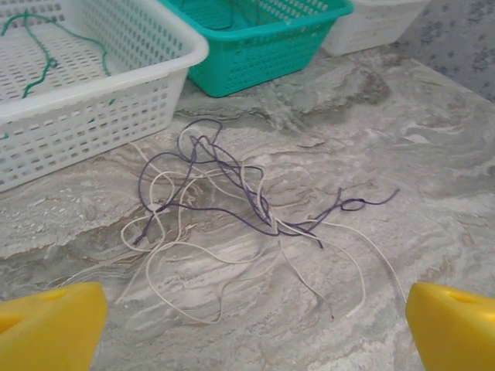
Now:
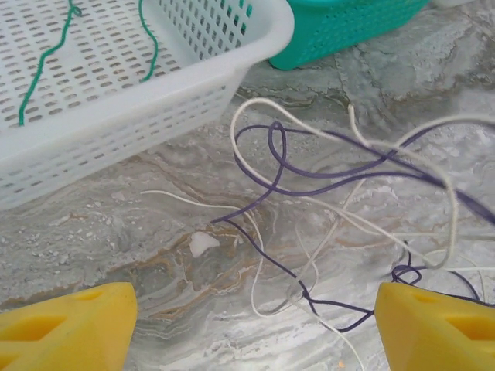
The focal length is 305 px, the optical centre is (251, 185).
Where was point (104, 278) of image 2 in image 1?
[74, 239]
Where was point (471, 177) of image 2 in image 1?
[364, 158]
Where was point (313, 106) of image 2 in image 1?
[241, 119]
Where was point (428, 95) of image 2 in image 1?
[327, 109]
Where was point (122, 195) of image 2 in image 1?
[89, 183]
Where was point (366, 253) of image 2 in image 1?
[286, 210]
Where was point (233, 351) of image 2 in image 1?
[182, 282]
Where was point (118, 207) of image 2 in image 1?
[86, 191]
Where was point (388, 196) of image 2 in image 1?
[302, 173]
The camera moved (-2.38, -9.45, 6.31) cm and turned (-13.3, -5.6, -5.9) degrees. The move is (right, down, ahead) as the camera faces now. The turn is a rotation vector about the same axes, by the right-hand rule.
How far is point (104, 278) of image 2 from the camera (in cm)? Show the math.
Match in image 1: (74, 239)
Lens distortion: small
Without the rotation = (74, 239) rotated by (13.3, 5.6, 5.9) degrees = (112, 151)
Disparity in y = 151 - 278 = -127 px
Pixels from centre = 151 - 185 = -34 px
Depth = (focal length × move down - pixels from centre × move ahead) / disparity = (305 × (-9.45) - (-34) × 6.31) / (-127) = (-2882.25 - (-214.54)) / (-127) = -2667.71 / (-127) = 21.0 cm
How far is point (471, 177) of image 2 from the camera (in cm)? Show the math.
Match in image 1: (364, 158)
Lens distortion: small
Without the rotation = (364, 158) rotated by (13.3, 5.6, 5.9) degrees = (412, 96)
Disparity in y = 96 - 177 = -81 px
Pixels from centre = 96 - 185 = -89 px
Depth = (focal length × move down - pixels from centre × move ahead) / disparity = (305 × (-9.45) - (-89) × 6.31) / (-81) = (-2882.25 - (-561.59)) / (-81) = -2320.66 / (-81) = 28.7 cm
